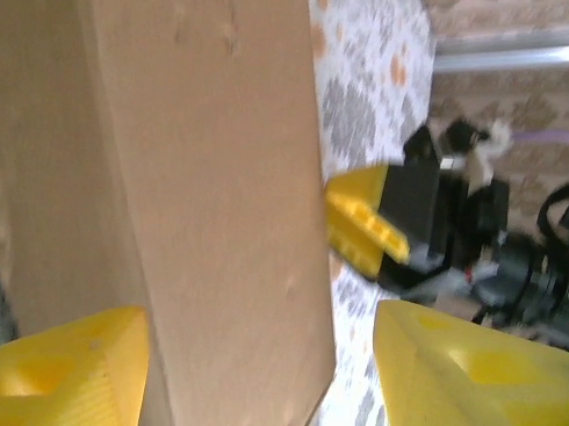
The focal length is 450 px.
<question>Horizontal and vertical move so the jaws point at the box at pixel (129, 72), in centimetres?</question>
<answer>4.1 to the left, then 3.4 up</answer>
<question>I want to know how far the box at pixel (129, 72) is from the camera. (in centimetres) Just the number.</question>
<answer>14.3</answer>
